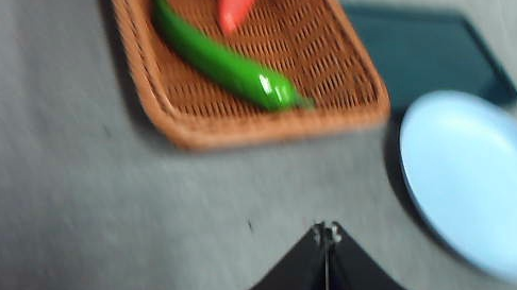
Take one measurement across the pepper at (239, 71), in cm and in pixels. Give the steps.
Physical size: about 14.0 cm
Edge pixels: (152, 10), (291, 108)
Size in the image = sqrt((291 - 152)^2 + (108 - 10)^2) = 170 px
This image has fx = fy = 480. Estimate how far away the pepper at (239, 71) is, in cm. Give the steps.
Depth = focal length * physical size / size in the image = 480 * 14.0 / 170 = 39.5 cm
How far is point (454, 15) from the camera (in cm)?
63.7
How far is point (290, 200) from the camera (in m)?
0.373
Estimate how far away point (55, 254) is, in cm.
28.4
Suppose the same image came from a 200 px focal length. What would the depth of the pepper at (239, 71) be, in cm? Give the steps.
Depth = focal length * physical size / size in the image = 200 * 14.0 / 170 = 16.5 cm
